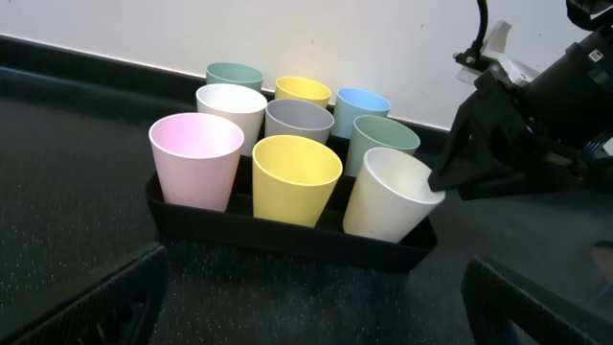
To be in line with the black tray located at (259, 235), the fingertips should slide 44 millimeters to the left.
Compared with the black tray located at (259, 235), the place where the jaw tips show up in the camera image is lower.
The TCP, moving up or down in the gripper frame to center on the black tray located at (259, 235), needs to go 93 millimeters down.
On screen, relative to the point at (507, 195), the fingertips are lower.
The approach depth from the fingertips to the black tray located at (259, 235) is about 142 millimeters.
